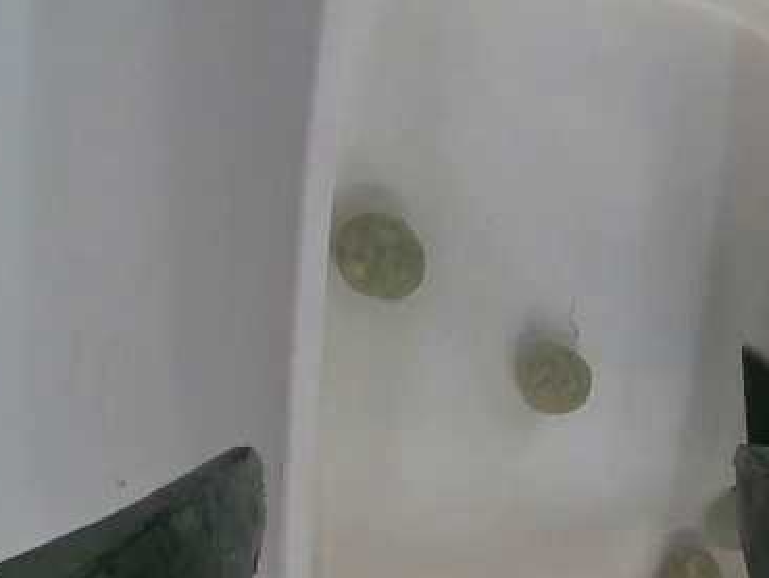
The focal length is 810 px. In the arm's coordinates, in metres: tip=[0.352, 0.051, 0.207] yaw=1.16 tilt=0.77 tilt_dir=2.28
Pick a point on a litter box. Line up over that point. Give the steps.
Litter box: at (661, 101)
Going straight down, the gripper lands at: (314, 326)
Error right in the picture ~ 0.159 m
Error up in the picture ~ 0.091 m
Picture right, in the arm's axes = (cos(yaw), sin(yaw)) = (cos(1.16), sin(1.16)) = (0.399, 0.917)
Picture up, in the arm's axes = (-sin(yaw), cos(yaw)) = (-0.917, 0.399)
Move = error right * picture right + error up * picture up = 0.159 * (0.399, 0.917) + 0.091 * (-0.917, 0.399) = (-0.020, 0.182) m
New position = tip + move = (0.352, 0.051) + (-0.020, 0.182) = (0.332, 0.233) m
Length of the move = sqrt((-0.020)**2 + 0.182**2) = 0.183 m
Lined up already (within 0.02 m)? 0.183 >= 0.02, so no
